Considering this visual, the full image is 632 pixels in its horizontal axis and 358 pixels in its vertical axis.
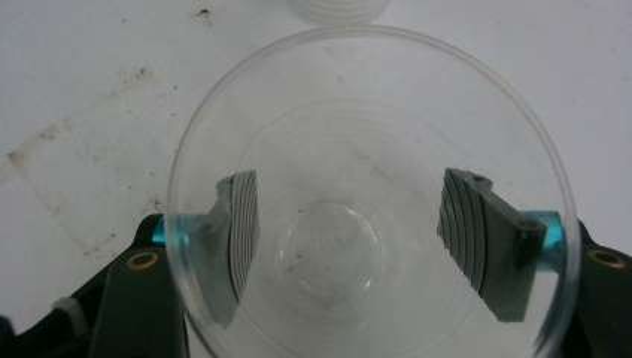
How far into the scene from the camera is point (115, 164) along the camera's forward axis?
0.491ft

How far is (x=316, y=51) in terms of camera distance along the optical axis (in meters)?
0.18

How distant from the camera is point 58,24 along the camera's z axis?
0.17 m

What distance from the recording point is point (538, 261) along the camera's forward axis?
0.224 feet

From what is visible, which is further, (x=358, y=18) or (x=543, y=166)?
(x=358, y=18)

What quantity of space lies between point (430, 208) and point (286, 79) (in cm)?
9.6

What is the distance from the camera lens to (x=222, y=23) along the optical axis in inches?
7.14

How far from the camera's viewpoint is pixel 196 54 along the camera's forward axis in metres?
0.17

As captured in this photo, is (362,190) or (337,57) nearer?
(362,190)

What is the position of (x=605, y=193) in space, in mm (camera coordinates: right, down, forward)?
(144, 7, 160)

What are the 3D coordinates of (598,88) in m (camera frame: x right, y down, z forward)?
(0.160, -0.051, 0.182)

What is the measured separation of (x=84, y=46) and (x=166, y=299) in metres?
0.18

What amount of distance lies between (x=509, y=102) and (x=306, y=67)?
0.367 feet

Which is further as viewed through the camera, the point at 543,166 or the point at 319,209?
the point at 543,166

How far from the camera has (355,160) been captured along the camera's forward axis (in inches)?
6.09

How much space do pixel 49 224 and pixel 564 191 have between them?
0.24 meters

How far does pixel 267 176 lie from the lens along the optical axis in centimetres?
14.6

